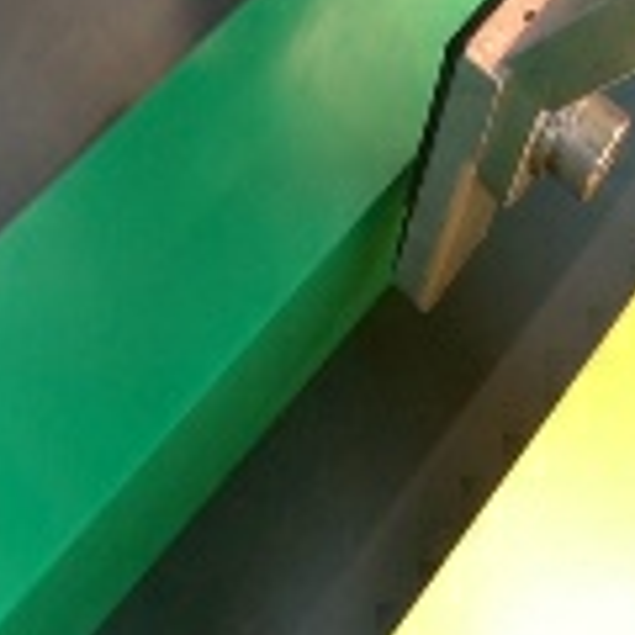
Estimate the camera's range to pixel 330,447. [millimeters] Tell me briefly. Seen from the camera, pixel 330,447 lies at a depth of 158 mm.
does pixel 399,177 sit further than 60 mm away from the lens Yes.
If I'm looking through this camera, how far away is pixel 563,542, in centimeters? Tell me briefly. The camera is separated from pixel 563,542 by 9.9 cm.
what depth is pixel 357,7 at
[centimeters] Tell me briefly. Pixel 357,7 sits 14.8 cm from the camera.
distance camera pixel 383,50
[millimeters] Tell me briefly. From the lens, pixel 383,50 is about 145 mm away.
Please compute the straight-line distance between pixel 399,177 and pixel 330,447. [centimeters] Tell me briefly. The direct distance between pixel 399,177 and pixel 330,447 works out to 4.2 cm.
